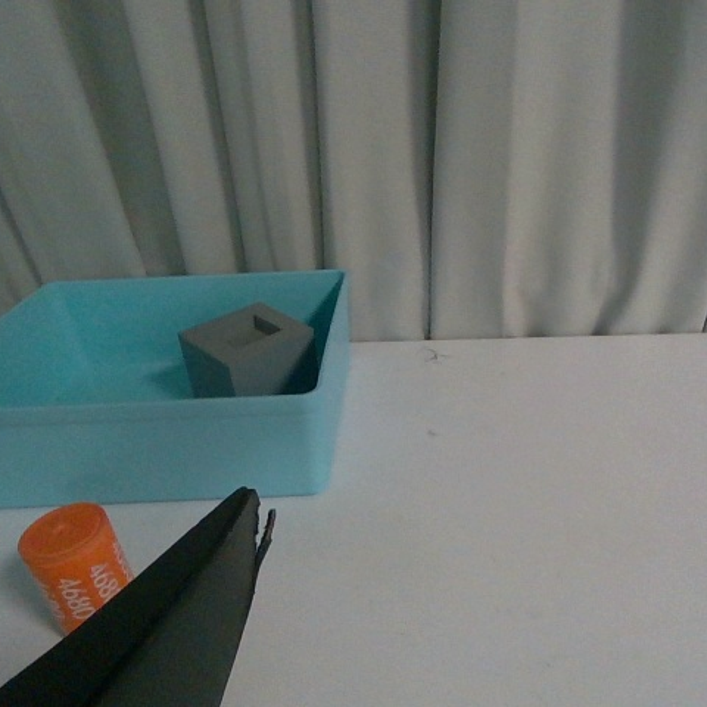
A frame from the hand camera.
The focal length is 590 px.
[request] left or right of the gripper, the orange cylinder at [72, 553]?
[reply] left
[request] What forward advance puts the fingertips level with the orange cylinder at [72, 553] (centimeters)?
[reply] 15 centimeters
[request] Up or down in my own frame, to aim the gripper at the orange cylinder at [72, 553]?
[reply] down
